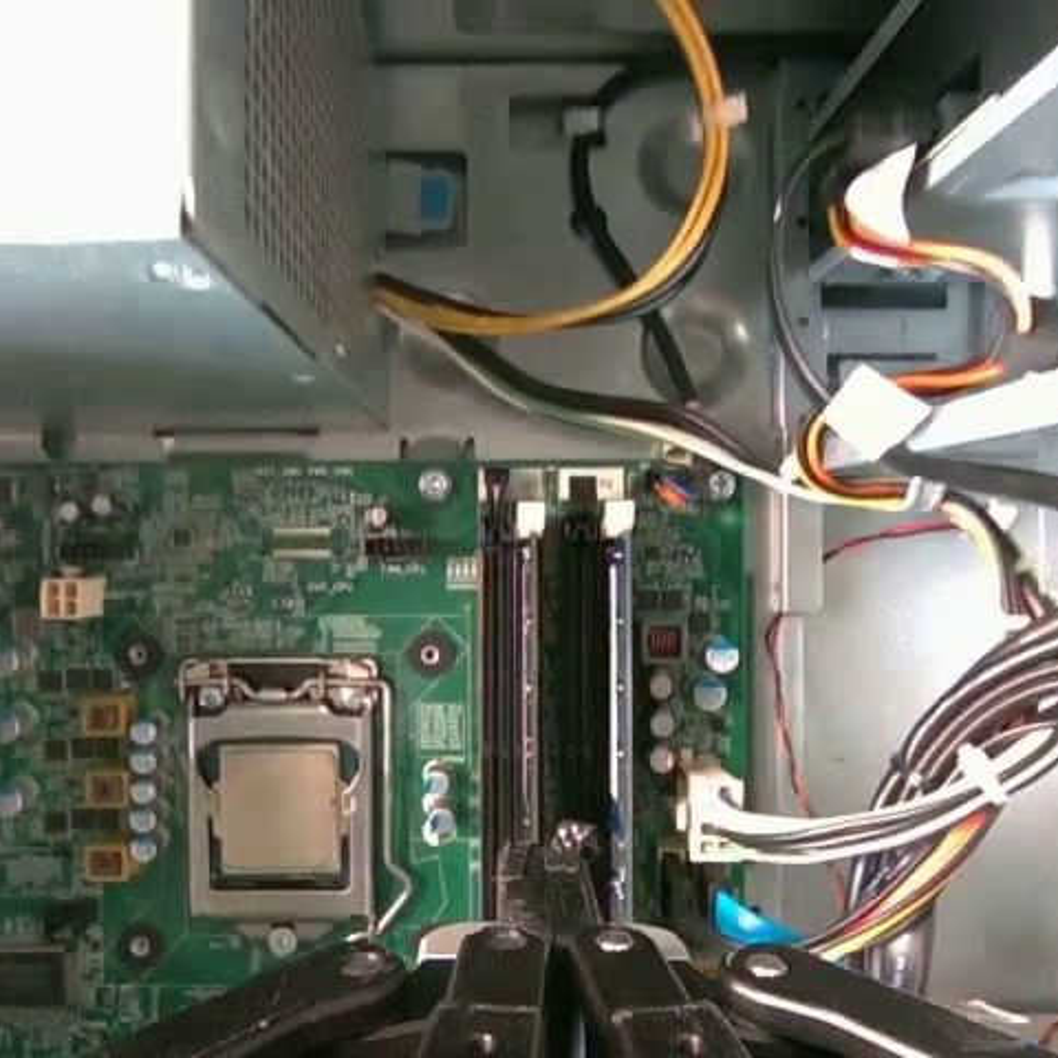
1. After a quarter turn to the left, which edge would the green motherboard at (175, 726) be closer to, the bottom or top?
bottom
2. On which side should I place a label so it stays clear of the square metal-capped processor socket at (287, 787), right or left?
right
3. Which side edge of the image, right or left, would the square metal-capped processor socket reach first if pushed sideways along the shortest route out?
left
